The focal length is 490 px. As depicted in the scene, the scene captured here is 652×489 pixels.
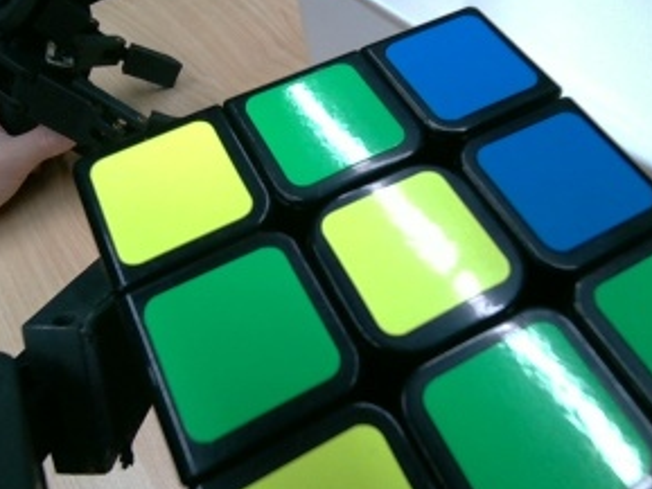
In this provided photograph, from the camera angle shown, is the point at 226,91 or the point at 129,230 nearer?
the point at 129,230

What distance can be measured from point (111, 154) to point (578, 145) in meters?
0.073

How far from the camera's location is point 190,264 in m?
0.069

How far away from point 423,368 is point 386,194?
0.025 meters

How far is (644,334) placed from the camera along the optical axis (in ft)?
0.204

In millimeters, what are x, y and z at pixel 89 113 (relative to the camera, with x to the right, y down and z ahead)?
(-138, -76, 285)

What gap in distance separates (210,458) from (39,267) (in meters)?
0.302

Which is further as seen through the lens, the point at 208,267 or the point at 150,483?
the point at 150,483

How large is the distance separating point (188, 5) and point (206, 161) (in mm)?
445

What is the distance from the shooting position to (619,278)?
6.6 centimetres

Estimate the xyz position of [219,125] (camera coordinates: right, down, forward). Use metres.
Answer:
(-0.017, -0.019, 0.080)

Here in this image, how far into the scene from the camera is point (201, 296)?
66 millimetres

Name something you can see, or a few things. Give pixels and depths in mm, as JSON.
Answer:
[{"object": "puzzle cube", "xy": [416, 264], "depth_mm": 67}]

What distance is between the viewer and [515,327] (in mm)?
63

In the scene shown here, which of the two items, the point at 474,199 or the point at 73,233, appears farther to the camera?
the point at 73,233

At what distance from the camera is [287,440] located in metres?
0.058

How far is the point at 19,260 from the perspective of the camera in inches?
12.29

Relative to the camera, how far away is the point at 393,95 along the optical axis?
0.081 m
